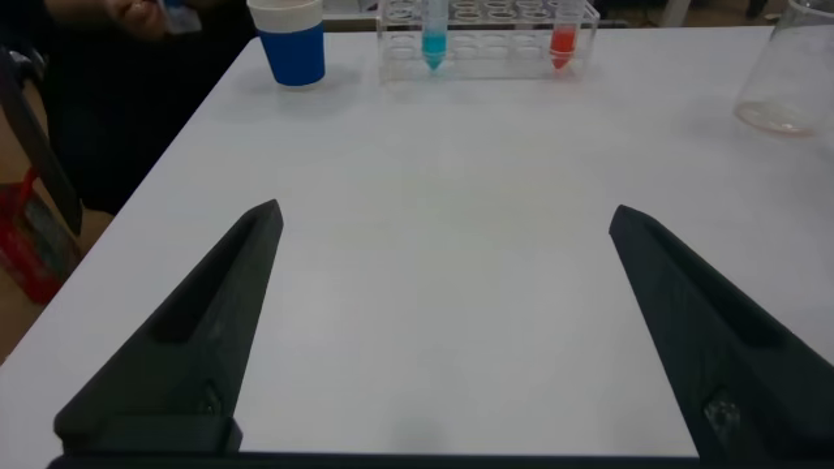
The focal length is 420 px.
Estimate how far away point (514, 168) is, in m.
0.371
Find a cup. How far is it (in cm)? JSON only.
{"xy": [296, 50], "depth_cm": 44.3}
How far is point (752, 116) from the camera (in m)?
0.406
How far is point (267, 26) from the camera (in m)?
0.425
